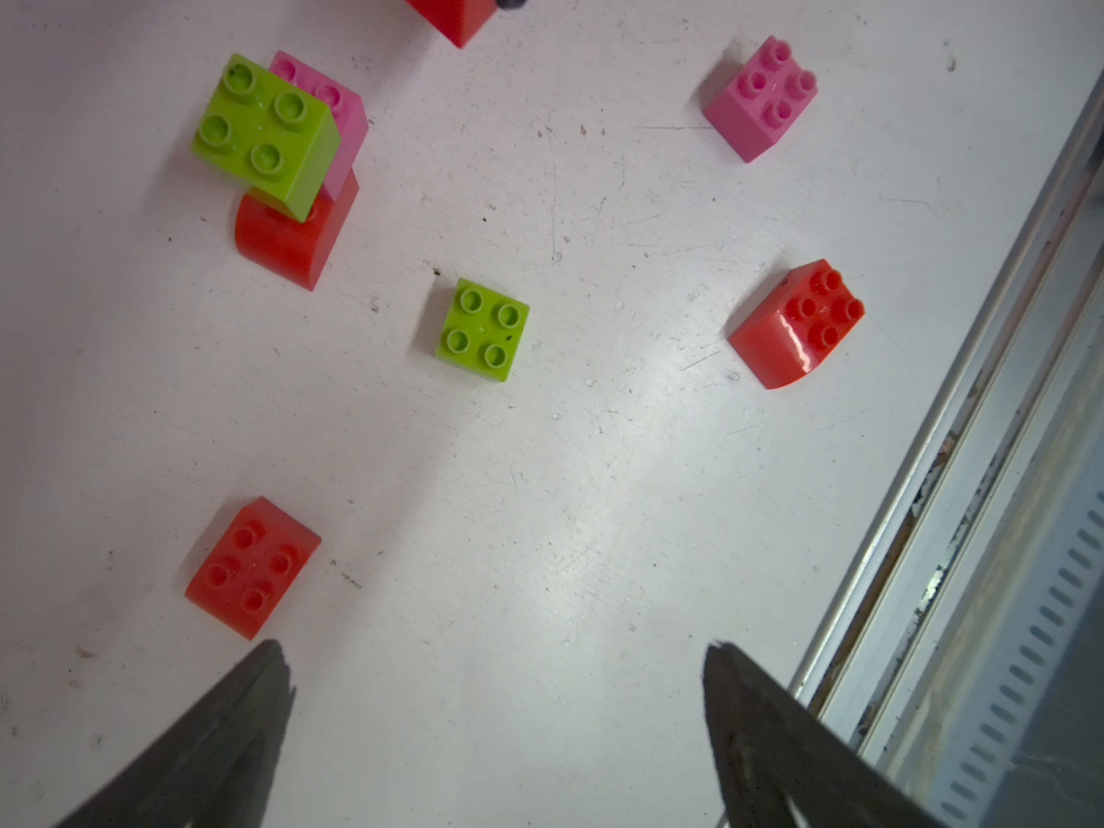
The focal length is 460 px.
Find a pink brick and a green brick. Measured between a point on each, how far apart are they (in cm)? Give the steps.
Pink brick: pixel (771, 90), depth ≈ 20.1 cm
Green brick: pixel (270, 136), depth ≈ 14.2 cm
Offset across the image ≈ 19.7 cm
Depth offset = 20.1 − 14.2 = 5.9 cm
Total distance = √(offset across the image² + depth offset²) = √(19.7² + 5.9²) = 20.6 cm
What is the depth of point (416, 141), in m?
0.201
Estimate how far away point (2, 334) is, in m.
0.184
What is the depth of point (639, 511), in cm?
21.8
